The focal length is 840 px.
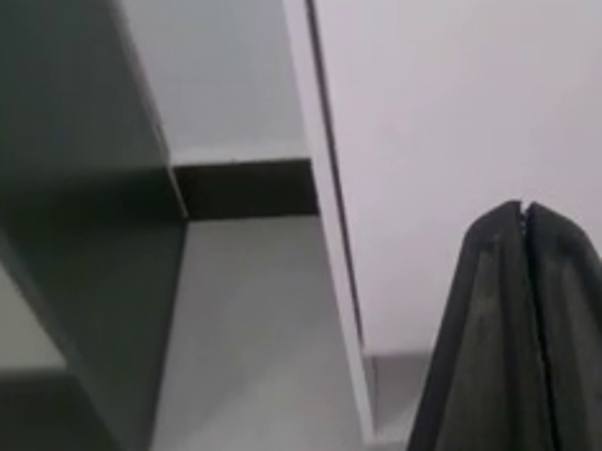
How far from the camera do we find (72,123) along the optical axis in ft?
1.779

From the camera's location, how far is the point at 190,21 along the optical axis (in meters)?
0.637

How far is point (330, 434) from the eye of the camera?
60.8cm

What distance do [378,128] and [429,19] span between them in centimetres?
6.2

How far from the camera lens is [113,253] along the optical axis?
594 millimetres

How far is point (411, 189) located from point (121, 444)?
0.296 meters

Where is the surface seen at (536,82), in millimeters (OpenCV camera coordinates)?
(107, -65, 371)

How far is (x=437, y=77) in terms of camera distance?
37.3 cm

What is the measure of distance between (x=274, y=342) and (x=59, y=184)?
224 millimetres

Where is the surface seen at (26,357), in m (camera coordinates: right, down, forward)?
(-0.157, 0.079, 0.522)

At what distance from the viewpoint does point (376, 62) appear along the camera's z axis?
0.370m

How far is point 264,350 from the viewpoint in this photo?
667 mm

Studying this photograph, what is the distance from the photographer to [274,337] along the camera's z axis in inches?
26.58

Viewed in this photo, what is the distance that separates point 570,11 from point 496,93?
0.167 feet

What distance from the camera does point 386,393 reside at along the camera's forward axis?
594 millimetres

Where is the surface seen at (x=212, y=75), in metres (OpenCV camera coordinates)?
(-0.064, -0.114, 0.667)

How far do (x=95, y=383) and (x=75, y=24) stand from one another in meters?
0.224

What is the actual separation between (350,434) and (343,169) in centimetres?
26.2
